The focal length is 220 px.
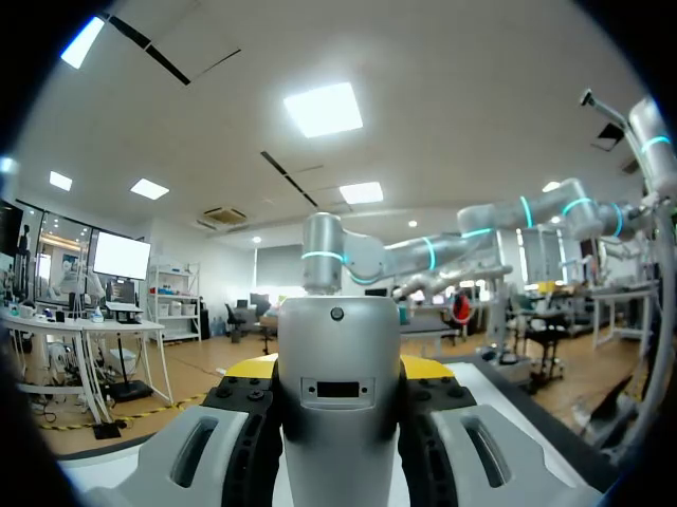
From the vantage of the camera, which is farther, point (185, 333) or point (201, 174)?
point (185, 333)

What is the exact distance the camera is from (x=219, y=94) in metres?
1.317

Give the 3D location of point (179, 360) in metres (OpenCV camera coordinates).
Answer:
(-2.447, 1.484, 2.429)

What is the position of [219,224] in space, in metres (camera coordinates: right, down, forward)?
(-2.749, -0.817, 4.385)

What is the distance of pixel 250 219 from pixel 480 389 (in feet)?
15.308

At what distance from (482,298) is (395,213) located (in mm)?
2853

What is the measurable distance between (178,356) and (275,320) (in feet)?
7.087

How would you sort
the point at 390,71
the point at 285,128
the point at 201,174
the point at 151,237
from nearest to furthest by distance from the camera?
the point at 390,71
the point at 285,128
the point at 201,174
the point at 151,237

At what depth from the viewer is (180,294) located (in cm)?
367.5

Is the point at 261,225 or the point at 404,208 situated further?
the point at 261,225

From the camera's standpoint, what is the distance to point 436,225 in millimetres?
4744

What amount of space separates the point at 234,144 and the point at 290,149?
66.2 cm

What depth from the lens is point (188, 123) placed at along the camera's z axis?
152.7 centimetres

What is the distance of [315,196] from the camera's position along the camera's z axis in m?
3.585

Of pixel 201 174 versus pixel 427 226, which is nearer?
pixel 201 174

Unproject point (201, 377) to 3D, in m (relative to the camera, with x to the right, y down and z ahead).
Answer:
(-1.723, 1.414, 2.047)

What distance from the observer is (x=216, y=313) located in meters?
4.784

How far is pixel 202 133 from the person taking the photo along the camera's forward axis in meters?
1.744

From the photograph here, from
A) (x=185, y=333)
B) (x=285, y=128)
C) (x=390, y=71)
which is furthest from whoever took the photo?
(x=185, y=333)

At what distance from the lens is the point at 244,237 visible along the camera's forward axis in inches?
197.28

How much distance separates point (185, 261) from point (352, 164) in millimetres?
4141

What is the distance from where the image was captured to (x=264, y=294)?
5381 millimetres

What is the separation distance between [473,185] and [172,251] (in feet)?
19.553
